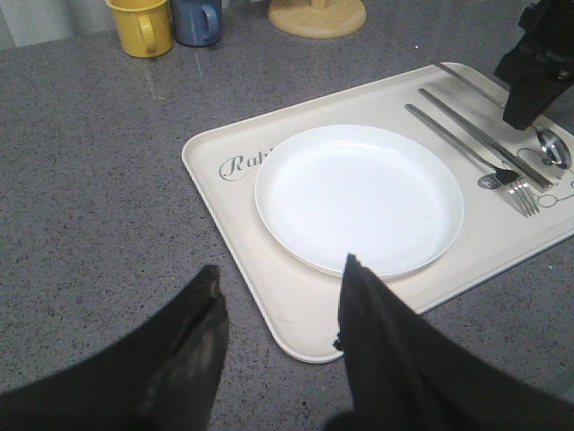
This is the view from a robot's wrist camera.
Tell me: the spot at (326, 167) or the spot at (329, 309), which is nearer the camera?
[a] the spot at (329, 309)
[b] the spot at (326, 167)
a
Distance from the spot at (378, 31) to the spot at (353, 163)?
[a] 0.168m
[b] 0.866m
[c] 0.290m
[d] 0.501m
c
Tell me how far into the scene the spot at (378, 31) sits, measured from the camera.
[a] 0.294m
[b] 0.637m
[c] 0.433m
b
